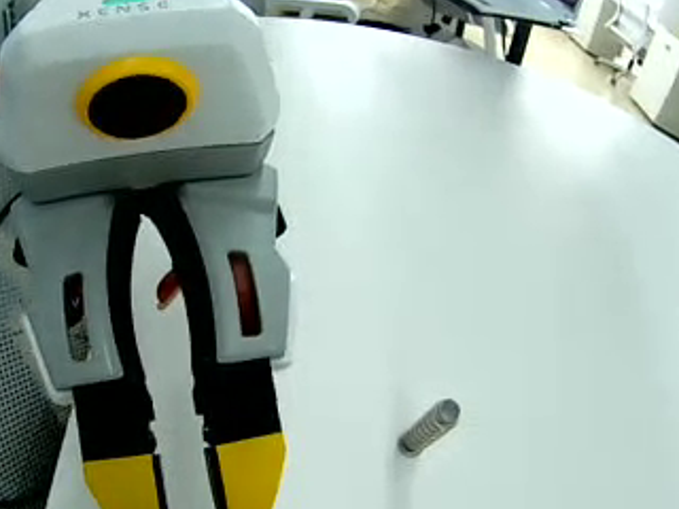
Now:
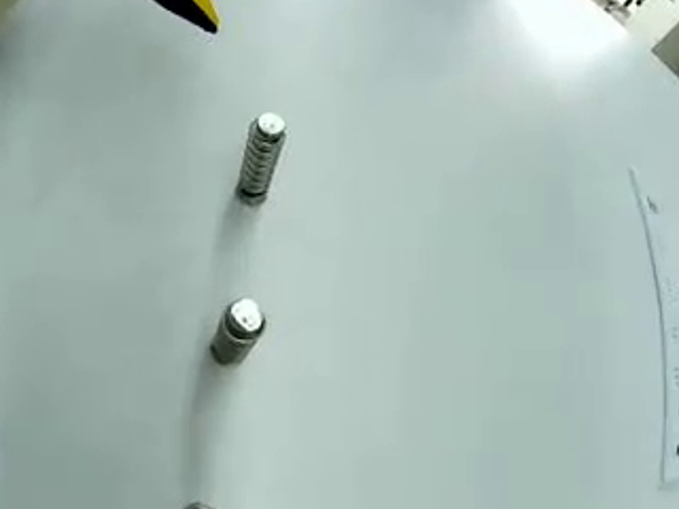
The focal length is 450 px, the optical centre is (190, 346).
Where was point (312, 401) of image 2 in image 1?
out of view
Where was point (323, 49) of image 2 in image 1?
[445, 265]
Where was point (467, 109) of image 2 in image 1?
[562, 301]
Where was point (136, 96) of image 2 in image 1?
[296, 337]
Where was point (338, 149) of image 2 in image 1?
[473, 379]
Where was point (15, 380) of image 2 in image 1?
out of view
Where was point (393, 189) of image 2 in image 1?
[517, 409]
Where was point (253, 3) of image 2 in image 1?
[376, 213]
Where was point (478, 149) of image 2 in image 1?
[574, 344]
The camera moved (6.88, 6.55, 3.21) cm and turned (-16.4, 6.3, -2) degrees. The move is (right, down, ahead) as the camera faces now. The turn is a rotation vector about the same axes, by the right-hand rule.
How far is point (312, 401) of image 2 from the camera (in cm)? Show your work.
Same point in image 1: out of view, so can't triangulate
Estimated depth ≈ 20.2 cm
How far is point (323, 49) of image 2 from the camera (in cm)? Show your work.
Same point in image 1: (445, 265)
Lens distortion: too large to triangulate
Estimated depth ≈ 24.6 cm
